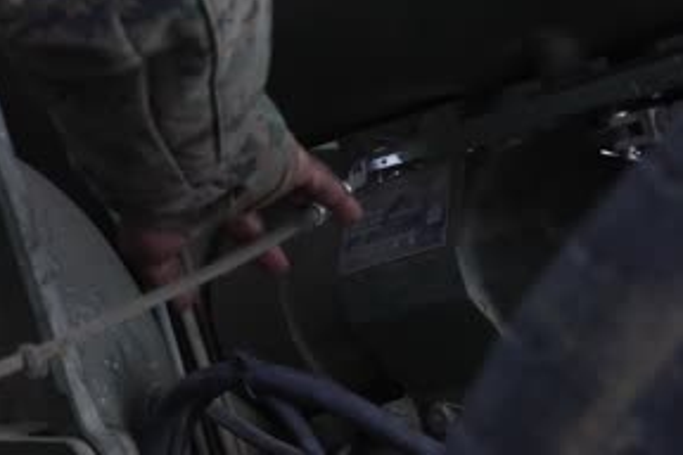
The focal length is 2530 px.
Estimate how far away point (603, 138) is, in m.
1.592
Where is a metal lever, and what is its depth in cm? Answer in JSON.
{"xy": [117, 316], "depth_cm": 152.9}
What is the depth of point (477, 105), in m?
1.670
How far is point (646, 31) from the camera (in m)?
1.588
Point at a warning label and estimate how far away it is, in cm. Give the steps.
Pixel: (399, 221)
Opposite edges: (340, 268), (449, 178)
Apparent size = sqrt((449 - 340)^2 + (268 - 178)^2) = 141 px
Physical size: about 9.2 cm
Distance from the camera = focal length * physical size / apparent size = 2530 * 9.2 / 141 = 165.1 cm
